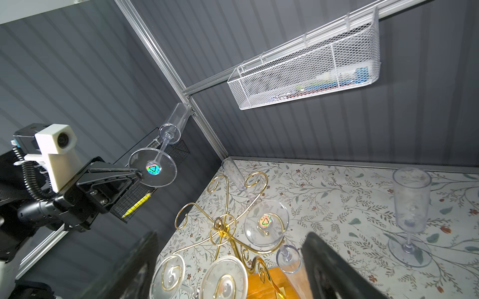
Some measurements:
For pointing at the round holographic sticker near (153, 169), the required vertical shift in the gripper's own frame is down.
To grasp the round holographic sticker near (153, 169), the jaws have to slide left.
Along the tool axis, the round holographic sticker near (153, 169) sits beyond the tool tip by 16 centimetres.
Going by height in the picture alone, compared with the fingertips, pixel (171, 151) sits higher.
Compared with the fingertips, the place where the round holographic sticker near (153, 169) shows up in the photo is higher.
